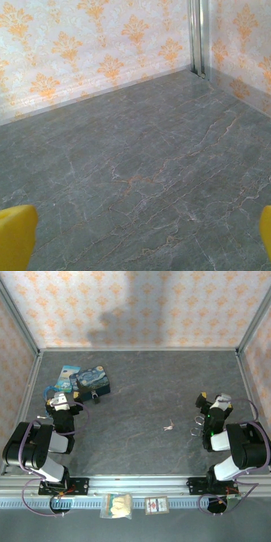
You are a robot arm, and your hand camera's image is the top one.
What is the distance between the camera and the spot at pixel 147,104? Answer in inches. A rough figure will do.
It's roughly 15 inches from the lens.

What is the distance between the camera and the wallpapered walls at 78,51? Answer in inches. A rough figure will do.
It's roughly 18 inches from the lens.

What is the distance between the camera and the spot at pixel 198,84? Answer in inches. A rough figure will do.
It's roughly 16 inches from the lens.

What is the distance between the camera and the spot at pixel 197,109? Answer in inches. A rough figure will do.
It's roughly 14 inches from the lens.

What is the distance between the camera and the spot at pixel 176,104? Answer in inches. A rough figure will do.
It's roughly 15 inches from the lens.

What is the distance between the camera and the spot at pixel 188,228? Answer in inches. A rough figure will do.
It's roughly 8 inches from the lens.

